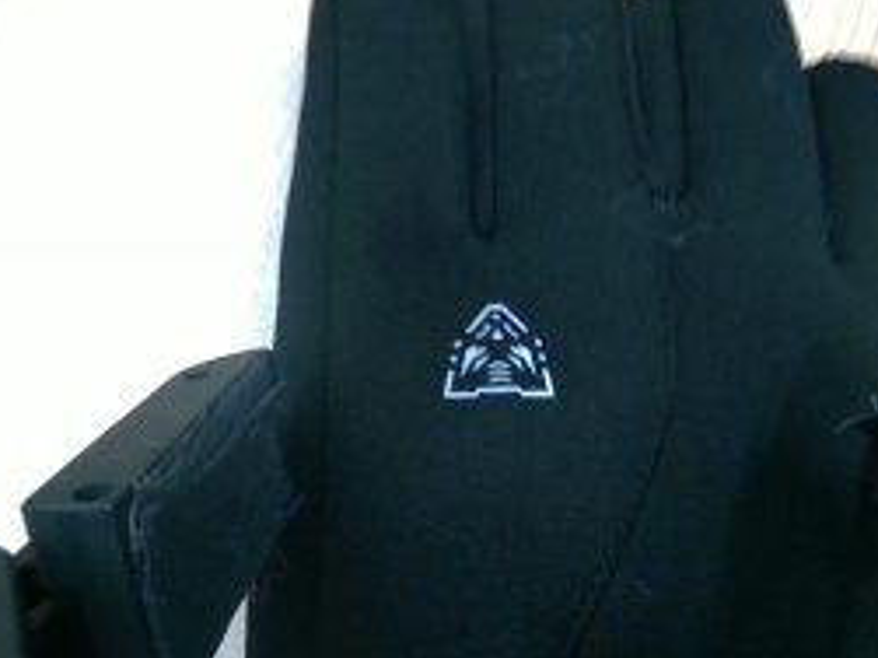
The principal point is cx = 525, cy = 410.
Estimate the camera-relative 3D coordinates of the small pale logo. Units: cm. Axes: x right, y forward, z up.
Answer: (-0.5, 11.6, 0.7)
